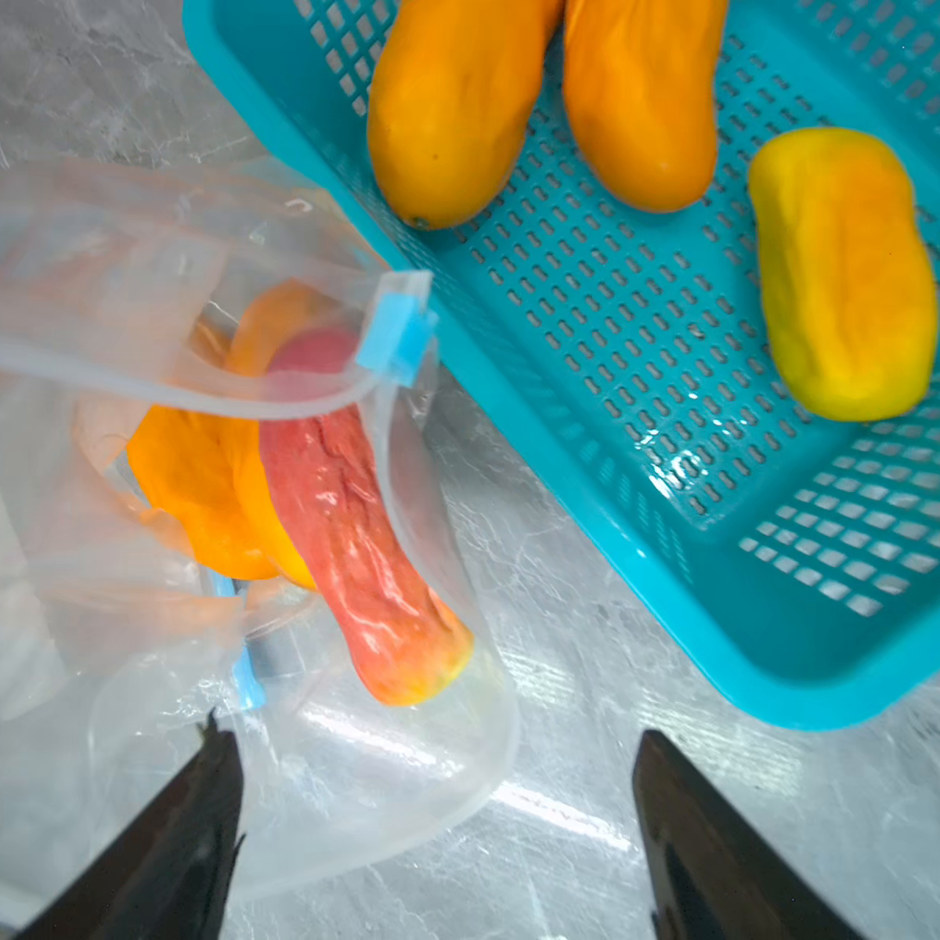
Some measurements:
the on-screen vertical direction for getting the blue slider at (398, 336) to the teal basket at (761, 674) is down
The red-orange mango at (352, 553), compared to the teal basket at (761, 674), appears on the left side in the image.
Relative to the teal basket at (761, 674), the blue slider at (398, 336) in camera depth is closer.
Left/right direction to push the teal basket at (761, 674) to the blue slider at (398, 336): left.
